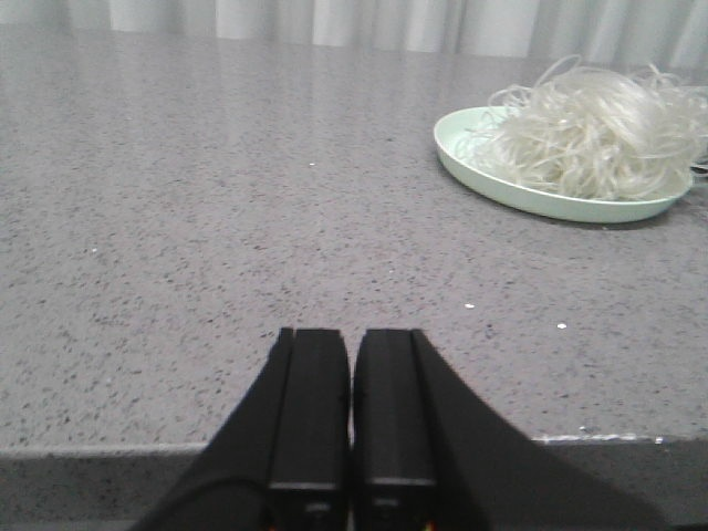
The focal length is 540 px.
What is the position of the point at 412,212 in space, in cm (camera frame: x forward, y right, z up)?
(34.6, 3.6, 1.8)

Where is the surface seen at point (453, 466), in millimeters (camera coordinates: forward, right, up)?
(71, 13, -29)

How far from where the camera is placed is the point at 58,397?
199 millimetres

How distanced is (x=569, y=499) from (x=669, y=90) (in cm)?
37.2

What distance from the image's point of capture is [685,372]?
239mm

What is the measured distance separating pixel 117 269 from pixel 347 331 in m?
0.120

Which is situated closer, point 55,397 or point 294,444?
point 294,444

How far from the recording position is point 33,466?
181mm

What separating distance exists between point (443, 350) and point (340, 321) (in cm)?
4.8

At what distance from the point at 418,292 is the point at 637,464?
0.116 m

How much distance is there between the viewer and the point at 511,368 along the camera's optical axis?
9.11 inches

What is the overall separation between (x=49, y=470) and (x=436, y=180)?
0.288m

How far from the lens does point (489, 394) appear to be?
218mm

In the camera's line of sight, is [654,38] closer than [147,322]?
No

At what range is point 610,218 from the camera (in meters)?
0.341

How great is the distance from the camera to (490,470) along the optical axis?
68 mm

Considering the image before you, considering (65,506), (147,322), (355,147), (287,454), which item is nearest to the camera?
(287,454)

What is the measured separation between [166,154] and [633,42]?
712mm

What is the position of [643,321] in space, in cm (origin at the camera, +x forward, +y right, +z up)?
(26.8, 14.1, -3.9)

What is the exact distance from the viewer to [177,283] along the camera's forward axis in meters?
0.264

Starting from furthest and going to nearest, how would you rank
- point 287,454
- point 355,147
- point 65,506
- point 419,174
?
point 355,147, point 419,174, point 65,506, point 287,454

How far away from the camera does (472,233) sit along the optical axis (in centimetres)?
32.9

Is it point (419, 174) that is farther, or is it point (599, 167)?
point (419, 174)
